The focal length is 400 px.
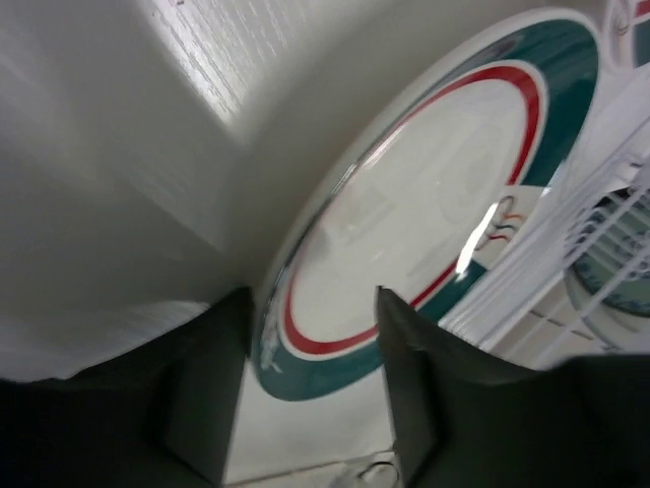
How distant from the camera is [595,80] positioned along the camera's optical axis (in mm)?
162

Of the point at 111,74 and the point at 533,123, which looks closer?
the point at 111,74

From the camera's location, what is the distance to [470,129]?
153 mm

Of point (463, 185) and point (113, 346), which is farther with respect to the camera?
point (463, 185)

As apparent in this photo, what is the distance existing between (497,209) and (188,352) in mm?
194

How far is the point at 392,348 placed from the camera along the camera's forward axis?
0.348 ft

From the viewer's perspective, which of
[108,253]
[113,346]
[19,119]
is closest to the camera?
[19,119]

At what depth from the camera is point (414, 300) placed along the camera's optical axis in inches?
9.54

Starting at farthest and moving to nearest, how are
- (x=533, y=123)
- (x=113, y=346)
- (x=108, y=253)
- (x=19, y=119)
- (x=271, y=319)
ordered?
1. (x=533, y=123)
2. (x=271, y=319)
3. (x=113, y=346)
4. (x=108, y=253)
5. (x=19, y=119)

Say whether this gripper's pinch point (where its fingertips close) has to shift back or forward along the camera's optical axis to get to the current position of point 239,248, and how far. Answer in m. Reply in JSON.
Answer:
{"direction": "back", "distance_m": 0.029}

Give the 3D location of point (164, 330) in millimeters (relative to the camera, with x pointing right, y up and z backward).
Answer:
(-52, -27, -124)

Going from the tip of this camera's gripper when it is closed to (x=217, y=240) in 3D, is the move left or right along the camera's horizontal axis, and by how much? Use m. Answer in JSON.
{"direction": "left", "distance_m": 0.025}

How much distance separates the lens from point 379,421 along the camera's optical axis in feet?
1.603

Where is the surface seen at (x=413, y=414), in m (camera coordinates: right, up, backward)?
(0.017, -0.034, -0.080)

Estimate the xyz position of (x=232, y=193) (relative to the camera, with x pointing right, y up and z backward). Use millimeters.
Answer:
(-25, 13, -105)

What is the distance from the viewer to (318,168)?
0.118 m

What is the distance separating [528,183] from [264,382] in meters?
0.173

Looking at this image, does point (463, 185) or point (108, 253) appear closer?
point (108, 253)

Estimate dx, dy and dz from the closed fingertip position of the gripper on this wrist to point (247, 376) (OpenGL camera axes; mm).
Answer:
(-30, -40, -28)

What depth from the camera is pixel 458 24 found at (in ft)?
0.382

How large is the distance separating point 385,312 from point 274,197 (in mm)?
47

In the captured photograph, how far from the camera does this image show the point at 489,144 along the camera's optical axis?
0.171 metres

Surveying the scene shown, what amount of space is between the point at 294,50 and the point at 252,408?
0.181m

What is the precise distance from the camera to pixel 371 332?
22.3 centimetres

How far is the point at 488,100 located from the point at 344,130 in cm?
6.5

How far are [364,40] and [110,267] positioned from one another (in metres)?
0.084

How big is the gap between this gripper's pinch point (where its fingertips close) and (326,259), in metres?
0.014
